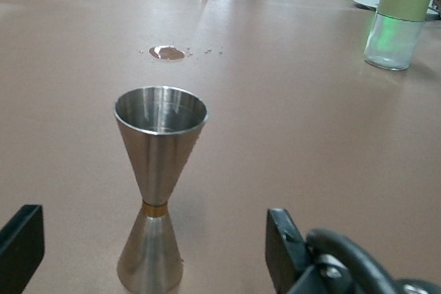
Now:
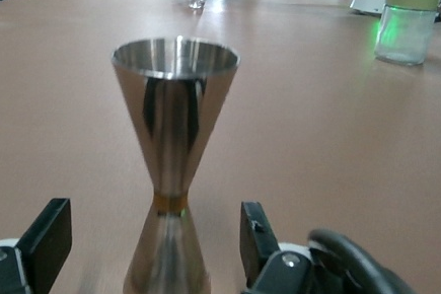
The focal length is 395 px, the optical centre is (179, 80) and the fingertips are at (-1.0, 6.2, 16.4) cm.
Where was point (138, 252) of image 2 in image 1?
[129, 243]
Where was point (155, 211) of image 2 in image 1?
[143, 214]
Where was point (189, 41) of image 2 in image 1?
[173, 90]
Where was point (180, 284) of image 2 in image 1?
[160, 267]
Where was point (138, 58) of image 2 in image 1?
[135, 108]
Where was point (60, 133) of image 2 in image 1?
[69, 128]
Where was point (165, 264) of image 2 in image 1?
[149, 252]
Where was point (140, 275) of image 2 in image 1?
[129, 259]
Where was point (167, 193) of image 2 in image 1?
[152, 202]
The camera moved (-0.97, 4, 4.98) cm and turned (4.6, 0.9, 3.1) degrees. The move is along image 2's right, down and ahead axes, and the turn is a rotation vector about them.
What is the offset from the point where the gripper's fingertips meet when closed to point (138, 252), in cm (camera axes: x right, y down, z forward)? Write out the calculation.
Same point in image 1: (129, 243)
Lens distortion: small
Corrected for the turn = (129, 243) rotated by (-4.6, -0.9, -3.1) degrees = (131, 285)
Shift in y = 285 - 252 = 33 px
Pixels from centre = 285 - 80 = 205 px
Depth = (focal length × move down - pixels from centre × move ahead) / shift = (395 × 4 - 205 × 4.98) / 33 = (1580 - 1020.9) / 33 = 559.1 / 33 = 16.9 cm
Right of the camera = (x - centre x) × depth / focal length = (138 - 179) × 16.9 / 395 = -1.8 cm
Down from the camera = (y - centre y) × depth / focal length = (252 - 80) × 16.9 / 395 = 7.4 cm
Offset = (right, down, depth) - fingertips = (-1.8, 7.4, 16.9) - (-1.0, 6.2, 16.4) = (-0.8, 1.2, 0.5) cm
Would the fingertips close on that exact spot? maybe
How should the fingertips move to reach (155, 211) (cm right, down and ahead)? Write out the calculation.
Same point in image 1: (143, 214)
Lens distortion: small
Corrected for the turn = (143, 214) rotated by (-4.6, -0.9, -3.1) degrees = (144, 253)
Shift in y = 253 - 211 = 42 px
Pixels from centre = 253 - 80 = 173 px
Depth = (focal length × move down - pixels from centre × move ahead) / shift = (395 × 4 - 173 × 4.98) / 42 = (1580 - 861.54) / 42 = 718.46 / 42 = 17.1 cm
Right of the camera = (x - centre x) × depth / focal length = (155 - 179) × 17.1 / 395 = -1.0 cm
Down from the camera = (y - centre y) × depth / focal length = (211 - 80) × 17.1 / 395 = 5.7 cm
Offset = (right, down, depth) - fingertips = (-1.0, 5.7, 17.1) - (-1.0, 6.2, 16.4) = (0.0, -0.5, 0.7) cm
Would the fingertips close on that exact spot? maybe
